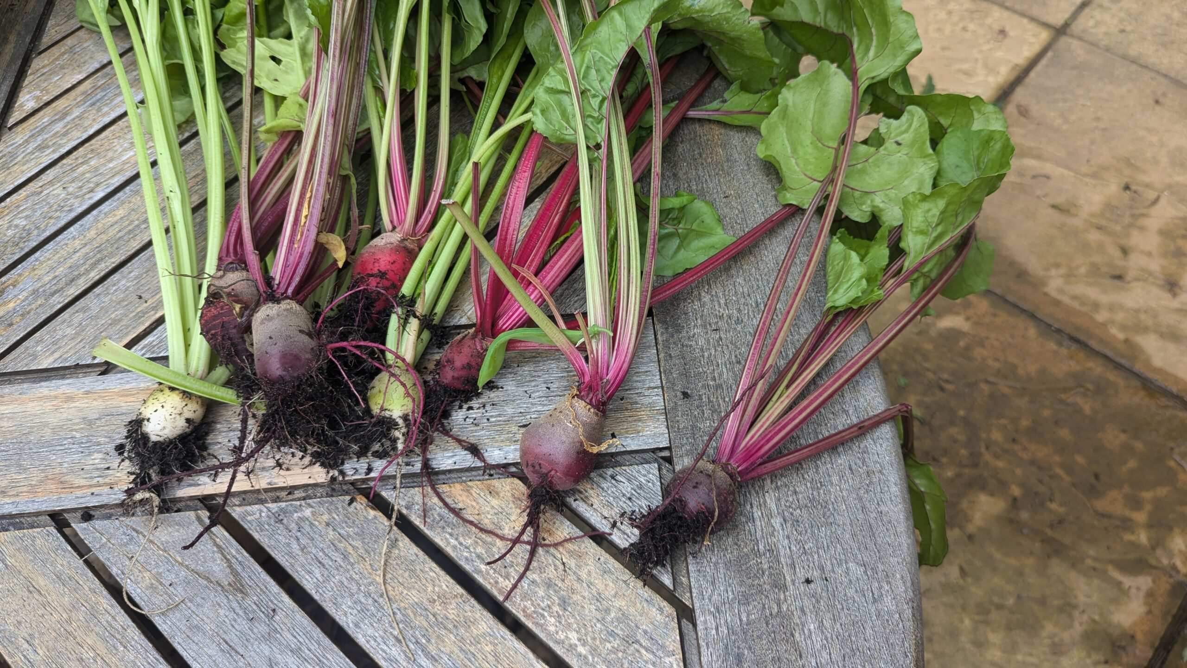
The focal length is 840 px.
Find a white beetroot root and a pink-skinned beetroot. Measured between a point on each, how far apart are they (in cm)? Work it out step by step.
White beetroot root: pixel (164, 434), depth ~ 45.5 cm
Pink-skinned beetroot: pixel (562, 445), depth ~ 42.8 cm
Gap in the image plane ~ 21.7 cm
Depth gap = 45.5 - 42.8 = 2.7 cm
Straight-line distance = sqrt(gap in the image plane**2 + depth gap**2) = sqrt(21.7**2 + 2.7**2) = 21.9 cm
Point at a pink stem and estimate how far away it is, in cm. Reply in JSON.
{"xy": [804, 277], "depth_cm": 48.3}
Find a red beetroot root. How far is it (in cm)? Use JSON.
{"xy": [685, 514], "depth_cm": 41.8}
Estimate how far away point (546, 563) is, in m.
0.428
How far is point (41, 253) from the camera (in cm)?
53.1
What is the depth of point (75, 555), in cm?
43.6
